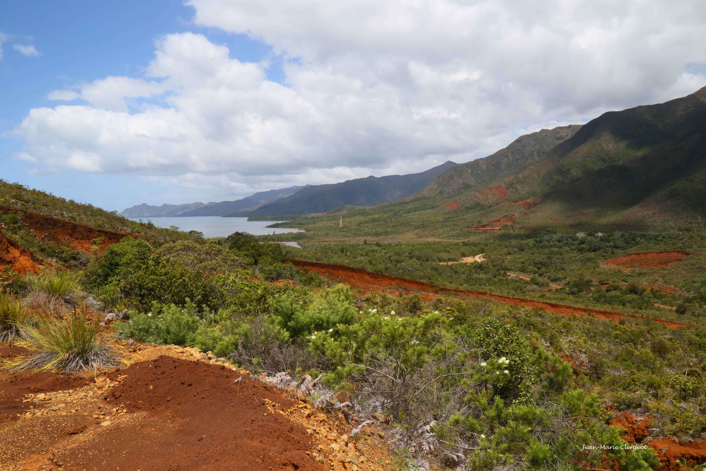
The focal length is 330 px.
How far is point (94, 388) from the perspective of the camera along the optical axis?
12.1ft

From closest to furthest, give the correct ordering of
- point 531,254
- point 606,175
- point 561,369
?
1. point 561,369
2. point 531,254
3. point 606,175

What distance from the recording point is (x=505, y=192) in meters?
78.5

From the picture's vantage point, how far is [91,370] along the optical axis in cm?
405

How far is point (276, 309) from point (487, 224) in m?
61.9

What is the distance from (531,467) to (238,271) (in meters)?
11.2

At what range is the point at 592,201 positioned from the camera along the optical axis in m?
54.8

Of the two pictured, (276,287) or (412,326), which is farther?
(276,287)

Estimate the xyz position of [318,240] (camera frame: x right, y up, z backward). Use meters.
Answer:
(-6.41, -0.93, -61.75)

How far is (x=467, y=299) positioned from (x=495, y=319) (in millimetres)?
9915

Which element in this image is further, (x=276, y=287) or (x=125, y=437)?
(x=276, y=287)

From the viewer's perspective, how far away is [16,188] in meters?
18.9

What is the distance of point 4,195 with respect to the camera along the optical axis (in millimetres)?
16828

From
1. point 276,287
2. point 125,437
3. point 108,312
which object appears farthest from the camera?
point 276,287

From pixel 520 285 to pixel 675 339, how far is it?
14330 millimetres

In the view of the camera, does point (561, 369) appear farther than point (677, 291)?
No

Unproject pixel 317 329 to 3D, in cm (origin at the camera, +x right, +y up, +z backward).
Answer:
(-62, -164, -580)

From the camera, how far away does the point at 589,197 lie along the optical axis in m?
56.0

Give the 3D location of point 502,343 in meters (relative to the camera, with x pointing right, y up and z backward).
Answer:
(2.11, -1.53, -4.68)

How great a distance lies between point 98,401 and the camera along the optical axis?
11.3ft

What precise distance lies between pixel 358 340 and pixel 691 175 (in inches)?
2467

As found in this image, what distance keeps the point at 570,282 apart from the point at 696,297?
6501 mm

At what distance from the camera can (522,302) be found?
1720 cm
